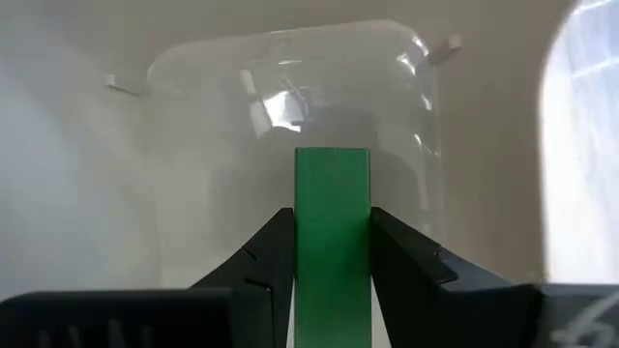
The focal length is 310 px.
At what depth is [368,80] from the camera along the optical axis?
0.13 meters

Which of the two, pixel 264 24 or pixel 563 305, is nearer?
pixel 563 305

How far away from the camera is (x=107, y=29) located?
130 millimetres

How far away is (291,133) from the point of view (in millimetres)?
134

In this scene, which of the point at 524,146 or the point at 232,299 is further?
the point at 524,146

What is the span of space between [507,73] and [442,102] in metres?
0.03

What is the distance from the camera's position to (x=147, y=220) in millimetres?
133

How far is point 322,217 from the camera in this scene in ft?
0.31

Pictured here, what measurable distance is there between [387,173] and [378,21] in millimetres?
63

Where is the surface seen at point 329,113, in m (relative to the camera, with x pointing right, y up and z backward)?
(0.009, 0.024, -0.133)

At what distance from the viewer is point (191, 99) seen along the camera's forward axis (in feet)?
0.45

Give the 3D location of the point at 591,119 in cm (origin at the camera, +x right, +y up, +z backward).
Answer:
(11.3, 2.1, -12.4)

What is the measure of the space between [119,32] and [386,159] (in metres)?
0.12

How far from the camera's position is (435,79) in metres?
0.13

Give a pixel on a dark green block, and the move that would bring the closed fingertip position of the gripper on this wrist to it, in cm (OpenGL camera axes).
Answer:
(333, 213), offset (-0.3, 0.6, 1.4)

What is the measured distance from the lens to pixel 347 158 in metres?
0.10

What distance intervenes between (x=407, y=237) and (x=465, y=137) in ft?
0.22

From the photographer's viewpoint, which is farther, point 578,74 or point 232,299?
point 578,74
